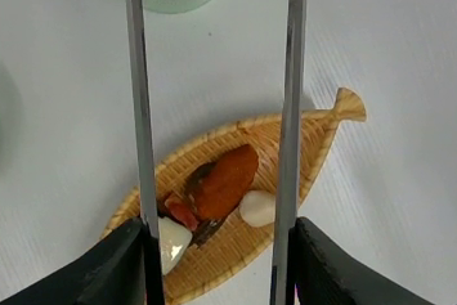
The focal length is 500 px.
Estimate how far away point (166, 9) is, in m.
0.39
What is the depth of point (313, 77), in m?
0.42
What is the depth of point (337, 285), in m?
0.09
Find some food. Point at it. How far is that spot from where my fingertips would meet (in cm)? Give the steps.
Where the fingertips would meet: pixel (217, 230), depth ≈ 14.9 cm
Food: pixel (256, 209), depth ≈ 40.1 cm
Ahead = object depth - fingertip depth = 40.1 - 14.9 = 25.2 cm
Right of the fingertips ≈ 3.3 cm
Down from the fingertips ≈ 1.5 cm
Total distance = √(ahead² + right² + down²) = √(25.2² + 3.3² + 1.5²) = 25.5 cm
